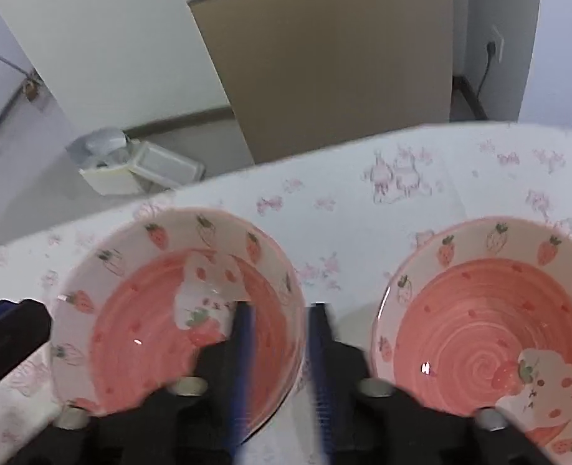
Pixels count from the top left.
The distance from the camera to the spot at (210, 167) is 141.7 cm.
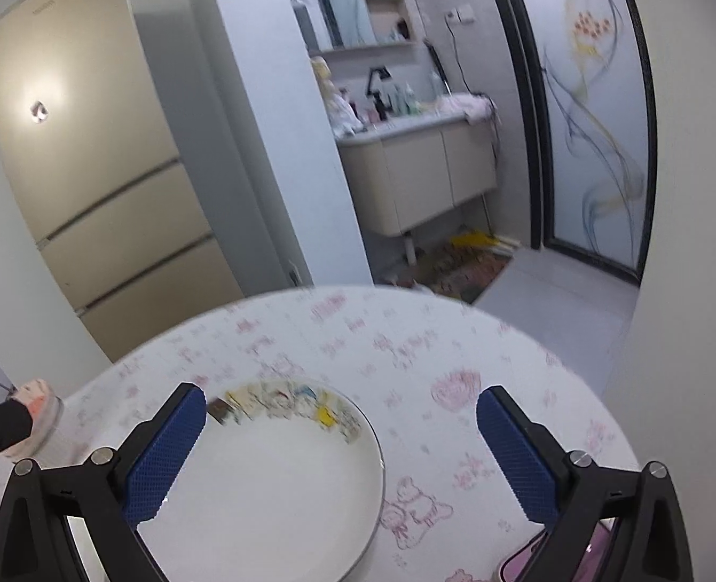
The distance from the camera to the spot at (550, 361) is 25.6 cm.
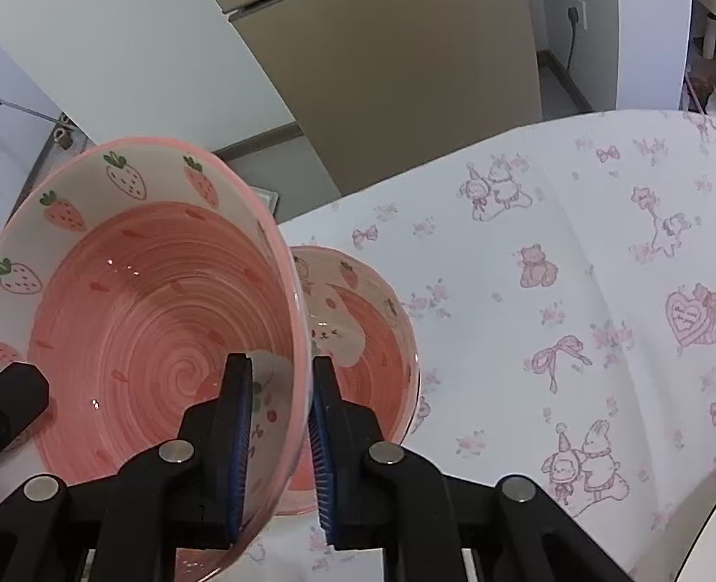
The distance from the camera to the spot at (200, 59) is 122.2 cm.
